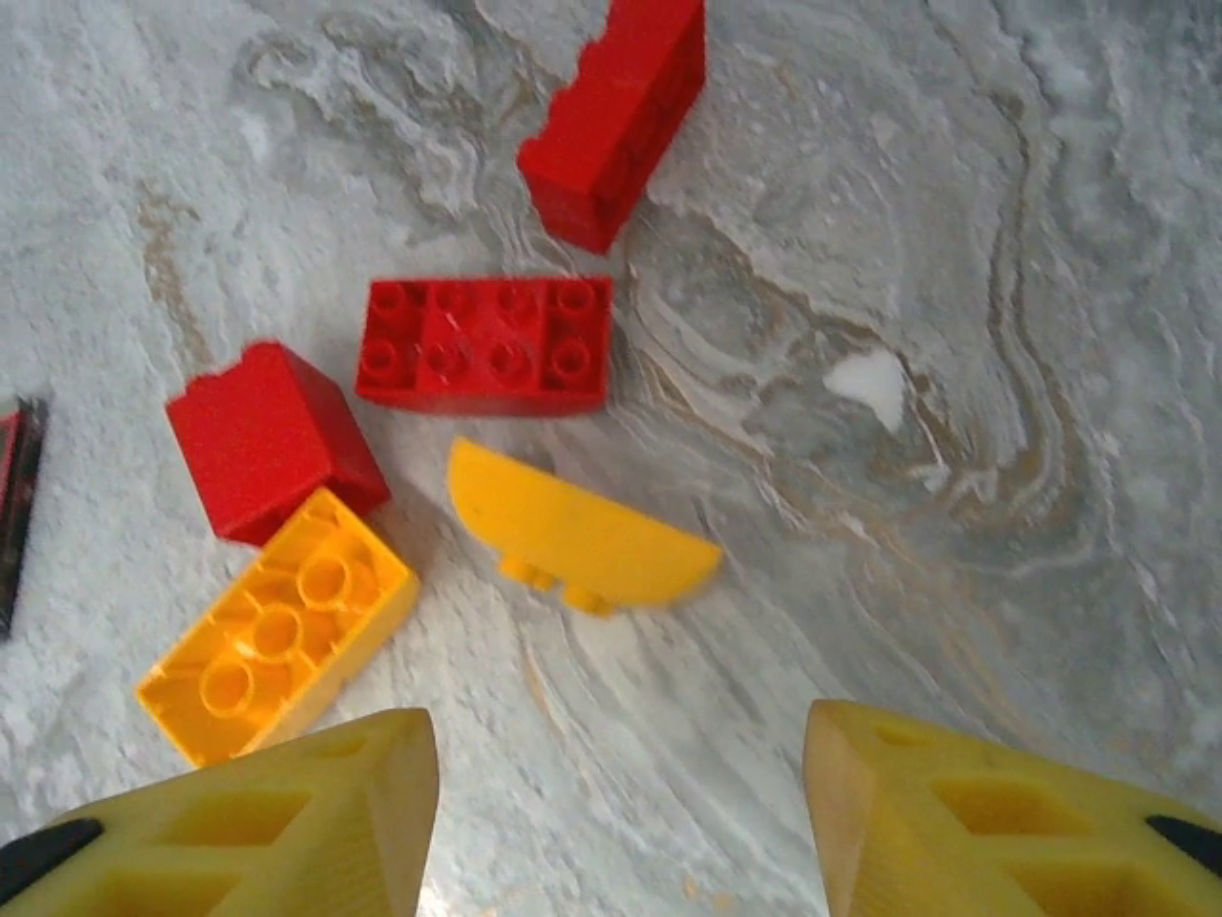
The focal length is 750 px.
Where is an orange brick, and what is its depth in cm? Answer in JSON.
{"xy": [277, 631], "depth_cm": 17.3}
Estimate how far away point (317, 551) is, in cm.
18.2
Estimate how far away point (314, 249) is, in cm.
22.0
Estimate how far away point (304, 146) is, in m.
0.230
